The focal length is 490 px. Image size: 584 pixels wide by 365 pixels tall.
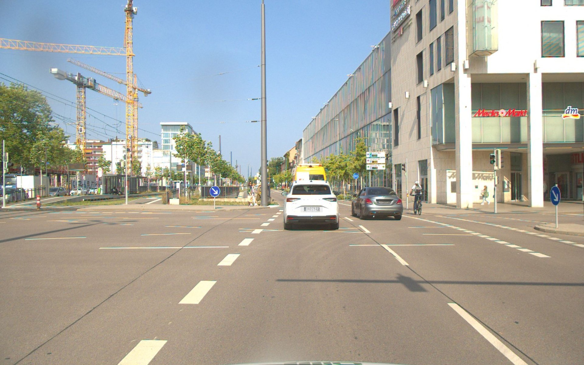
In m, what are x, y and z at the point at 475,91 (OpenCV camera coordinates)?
(13.89, -6.50, 38.19)

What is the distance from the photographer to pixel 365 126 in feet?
216

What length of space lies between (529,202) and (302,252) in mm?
29818

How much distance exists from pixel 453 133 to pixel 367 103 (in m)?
26.8

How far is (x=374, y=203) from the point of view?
20.6 metres

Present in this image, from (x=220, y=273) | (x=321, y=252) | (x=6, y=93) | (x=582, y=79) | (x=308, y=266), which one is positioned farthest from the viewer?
(x=6, y=93)

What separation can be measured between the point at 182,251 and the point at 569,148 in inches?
1562

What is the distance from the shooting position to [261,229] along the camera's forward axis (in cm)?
1624

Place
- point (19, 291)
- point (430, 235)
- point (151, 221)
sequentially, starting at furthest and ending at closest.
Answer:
point (151, 221)
point (430, 235)
point (19, 291)

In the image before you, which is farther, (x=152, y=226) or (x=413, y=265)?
(x=152, y=226)

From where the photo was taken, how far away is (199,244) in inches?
478

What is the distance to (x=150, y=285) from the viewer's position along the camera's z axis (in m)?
7.28

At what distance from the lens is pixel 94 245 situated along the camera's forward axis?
1203 centimetres

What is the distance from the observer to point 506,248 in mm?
11553

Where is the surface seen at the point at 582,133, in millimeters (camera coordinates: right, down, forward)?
(22452, -3456, 38608)

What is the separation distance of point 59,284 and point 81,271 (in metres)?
1.05

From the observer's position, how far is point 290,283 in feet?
24.5

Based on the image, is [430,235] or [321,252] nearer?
[321,252]

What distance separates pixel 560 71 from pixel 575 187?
50.0 feet

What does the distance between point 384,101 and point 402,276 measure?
164ft

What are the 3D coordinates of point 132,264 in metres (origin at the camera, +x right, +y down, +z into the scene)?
(-3.01, 1.49, 8.99)

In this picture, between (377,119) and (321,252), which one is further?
(377,119)

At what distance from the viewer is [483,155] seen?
136ft
